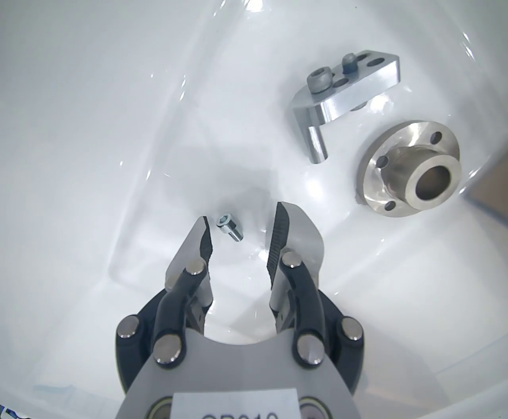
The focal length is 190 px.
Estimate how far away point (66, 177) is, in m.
0.118
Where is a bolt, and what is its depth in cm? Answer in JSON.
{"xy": [229, 225], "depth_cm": 12.6}
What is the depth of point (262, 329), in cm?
19.3
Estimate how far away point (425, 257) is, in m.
0.150
